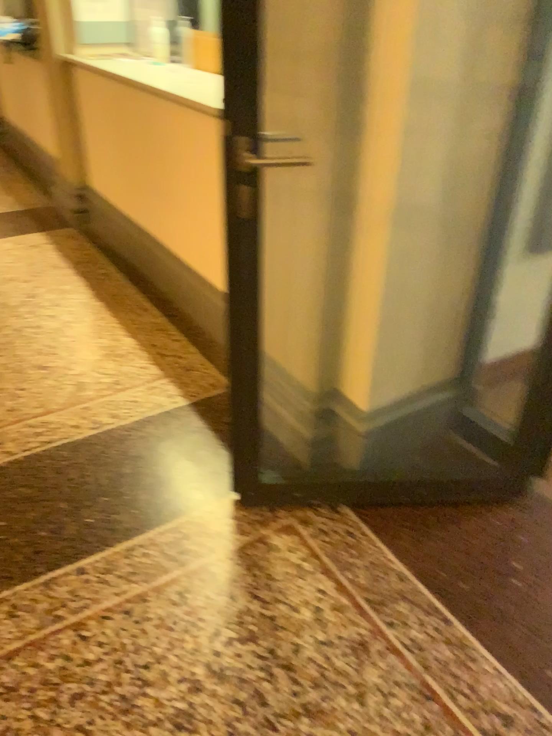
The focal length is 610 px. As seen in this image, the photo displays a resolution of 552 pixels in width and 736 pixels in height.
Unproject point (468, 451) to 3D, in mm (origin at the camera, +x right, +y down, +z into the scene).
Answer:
(646, 304, 2023)

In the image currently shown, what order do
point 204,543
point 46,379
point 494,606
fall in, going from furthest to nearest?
point 46,379 > point 204,543 > point 494,606

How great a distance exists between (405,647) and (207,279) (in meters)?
1.72

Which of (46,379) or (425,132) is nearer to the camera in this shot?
(425,132)

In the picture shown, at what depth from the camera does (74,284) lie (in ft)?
10.6

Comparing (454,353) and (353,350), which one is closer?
(353,350)

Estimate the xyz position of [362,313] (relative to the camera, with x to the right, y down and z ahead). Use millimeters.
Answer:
(257, -137, 1786)

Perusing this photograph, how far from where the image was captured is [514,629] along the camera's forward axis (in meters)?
1.53

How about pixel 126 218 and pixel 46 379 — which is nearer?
pixel 46 379

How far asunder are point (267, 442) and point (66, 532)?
0.66 metres

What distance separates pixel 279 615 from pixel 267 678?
17 cm

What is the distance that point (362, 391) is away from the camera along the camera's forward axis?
1898 millimetres

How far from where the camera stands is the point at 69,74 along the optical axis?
3701 millimetres

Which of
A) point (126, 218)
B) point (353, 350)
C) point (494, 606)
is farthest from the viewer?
point (126, 218)

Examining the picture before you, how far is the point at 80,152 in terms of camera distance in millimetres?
3809

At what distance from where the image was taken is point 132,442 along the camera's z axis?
2107 mm

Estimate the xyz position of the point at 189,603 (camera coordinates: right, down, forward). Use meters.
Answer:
(-0.22, 0.63, 1.57)

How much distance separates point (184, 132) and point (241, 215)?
1411 millimetres

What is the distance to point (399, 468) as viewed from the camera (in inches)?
74.3

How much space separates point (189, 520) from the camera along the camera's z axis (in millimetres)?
1812

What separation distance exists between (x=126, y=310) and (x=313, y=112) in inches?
64.1

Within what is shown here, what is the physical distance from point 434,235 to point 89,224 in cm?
280

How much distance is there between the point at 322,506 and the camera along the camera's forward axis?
6.08 feet
